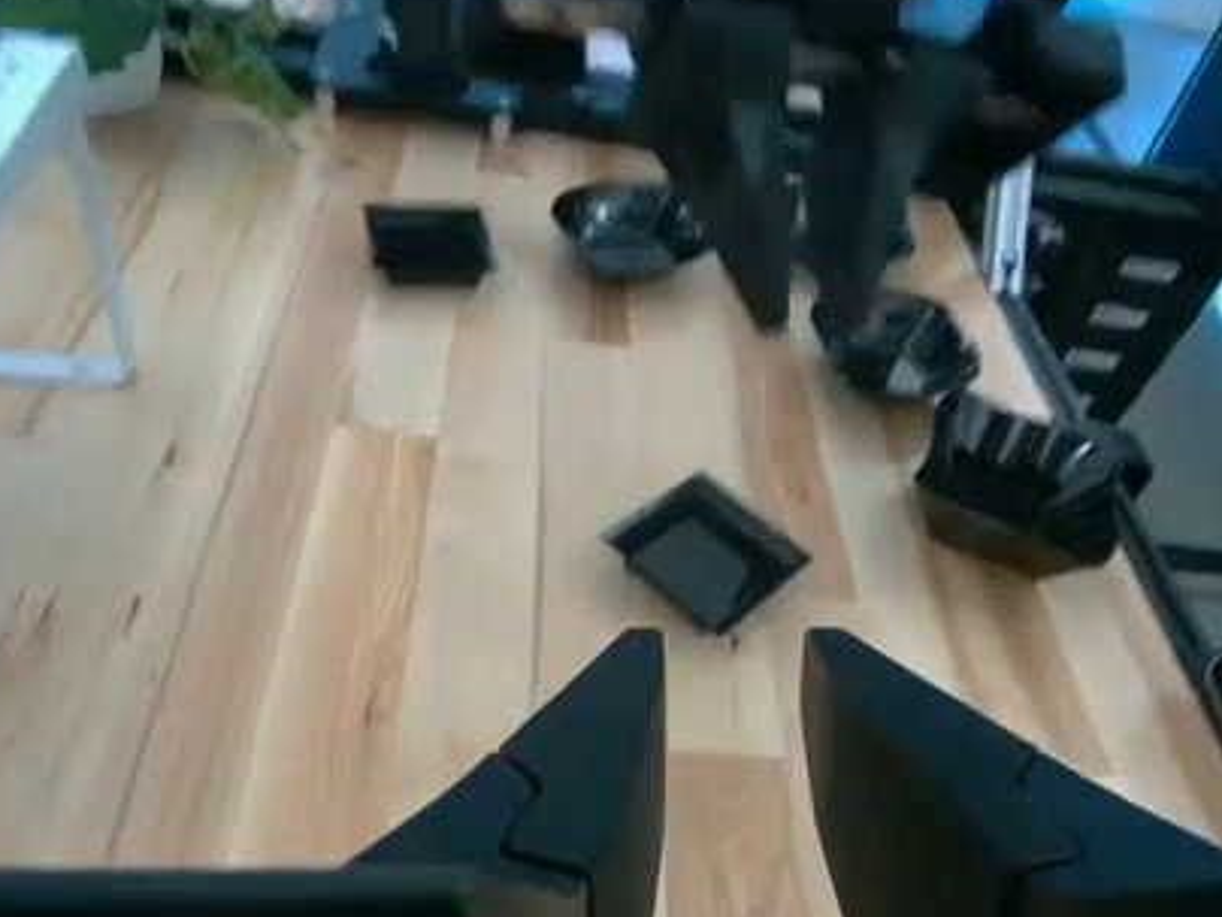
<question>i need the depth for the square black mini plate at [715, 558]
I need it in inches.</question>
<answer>The square black mini plate at [715, 558] sits about 15.7 inches away.</answer>
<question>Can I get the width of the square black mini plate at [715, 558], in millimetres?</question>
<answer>Best guess: 61 millimetres.</answer>
